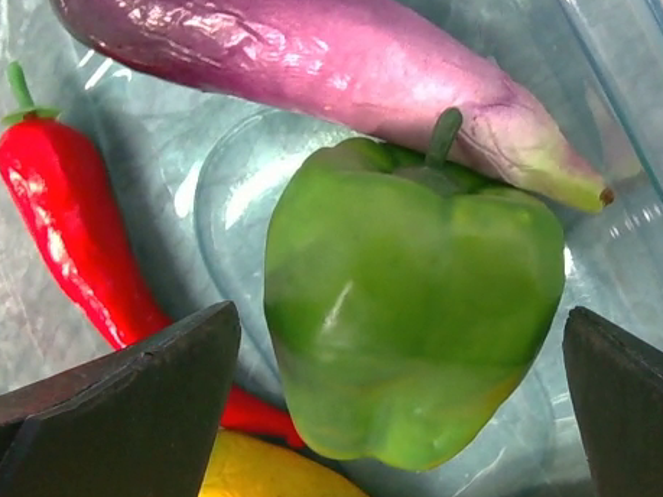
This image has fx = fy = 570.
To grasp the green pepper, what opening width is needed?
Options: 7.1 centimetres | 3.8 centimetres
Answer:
7.1 centimetres
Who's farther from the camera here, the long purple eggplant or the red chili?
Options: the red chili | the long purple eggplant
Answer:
the red chili
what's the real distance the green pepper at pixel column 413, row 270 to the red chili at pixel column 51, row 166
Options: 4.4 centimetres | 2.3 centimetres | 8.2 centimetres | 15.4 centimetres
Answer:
15.4 centimetres
